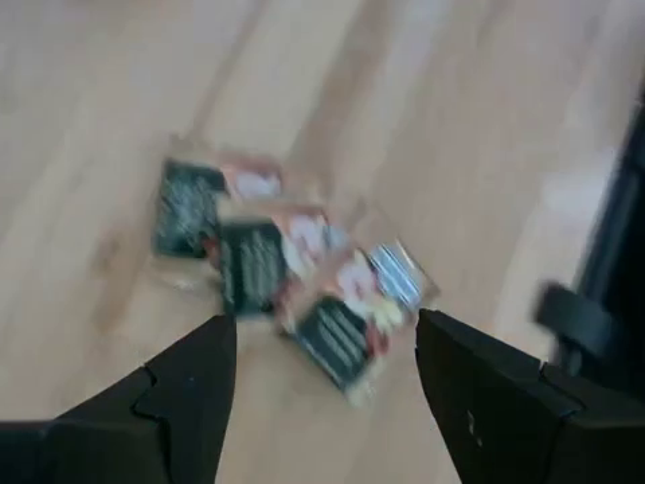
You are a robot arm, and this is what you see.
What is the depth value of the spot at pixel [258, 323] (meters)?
0.207
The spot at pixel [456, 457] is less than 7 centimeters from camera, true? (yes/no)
no
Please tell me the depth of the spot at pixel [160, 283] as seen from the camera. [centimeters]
19.4
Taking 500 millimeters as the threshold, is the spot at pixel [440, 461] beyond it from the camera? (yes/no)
no
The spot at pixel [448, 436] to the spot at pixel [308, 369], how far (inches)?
5.0
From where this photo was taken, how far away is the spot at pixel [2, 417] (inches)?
6.7
